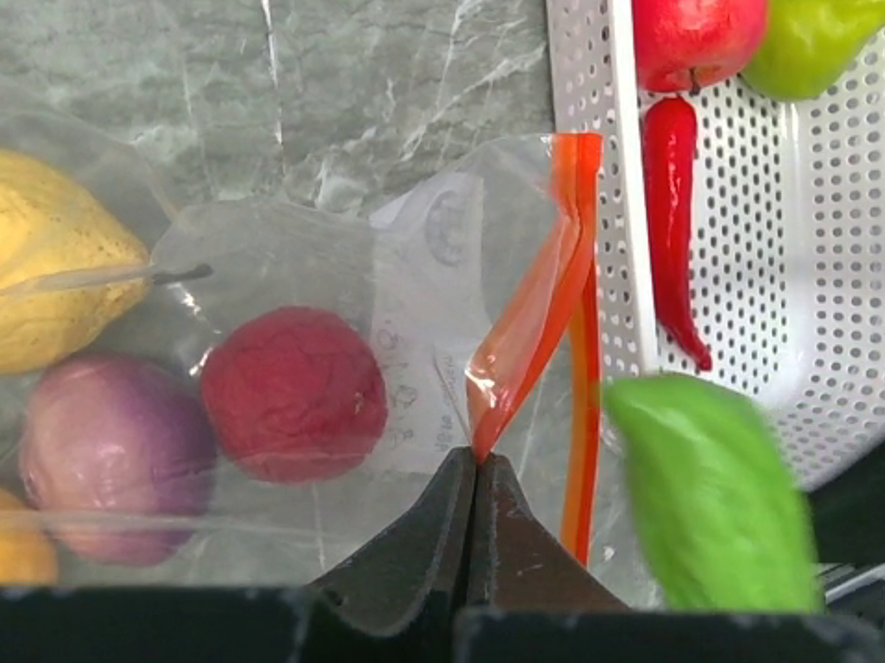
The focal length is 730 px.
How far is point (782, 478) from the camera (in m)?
0.180
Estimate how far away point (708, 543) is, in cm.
17.5
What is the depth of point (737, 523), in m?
0.174
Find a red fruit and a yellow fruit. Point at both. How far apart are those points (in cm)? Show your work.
Red fruit: at (295, 397), depth ≈ 24.7 cm
Yellow fruit: at (10, 221), depth ≈ 21.3 cm
Offset across the image ≈ 9.2 cm
Depth offset = 24.7 - 21.3 = 3.4 cm
Total distance = √(offset across the image² + depth offset²) = √(9.2² + 3.4²) = 9.8 cm
